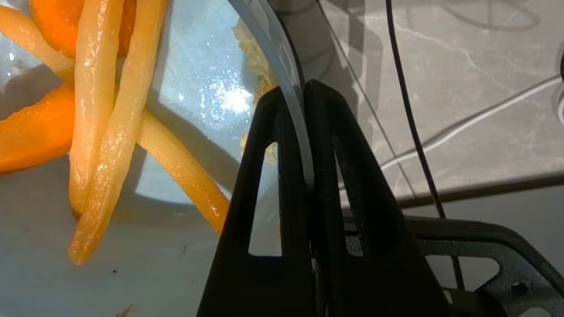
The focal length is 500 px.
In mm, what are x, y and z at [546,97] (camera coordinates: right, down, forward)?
(373, -87, 715)

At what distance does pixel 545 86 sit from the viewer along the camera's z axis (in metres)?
0.70

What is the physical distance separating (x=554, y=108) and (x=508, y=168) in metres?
0.15

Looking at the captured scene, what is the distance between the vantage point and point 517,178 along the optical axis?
868 millimetres

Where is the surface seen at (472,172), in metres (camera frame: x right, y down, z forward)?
(0.322, 0.023, 0.867)

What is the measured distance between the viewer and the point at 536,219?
82.7 centimetres

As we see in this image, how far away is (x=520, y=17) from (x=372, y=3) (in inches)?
7.12

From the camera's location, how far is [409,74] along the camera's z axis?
2.302 ft

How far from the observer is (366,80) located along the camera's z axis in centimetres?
71.6

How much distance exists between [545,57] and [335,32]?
276 mm

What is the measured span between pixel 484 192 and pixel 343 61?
0.39m

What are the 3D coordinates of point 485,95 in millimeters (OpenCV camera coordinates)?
(290, -91, 720)

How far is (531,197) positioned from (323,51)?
0.45 m

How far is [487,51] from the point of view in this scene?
0.66m

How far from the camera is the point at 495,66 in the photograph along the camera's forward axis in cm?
67.8

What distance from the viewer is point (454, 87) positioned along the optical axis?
71.3cm

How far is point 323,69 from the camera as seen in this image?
0.71 metres
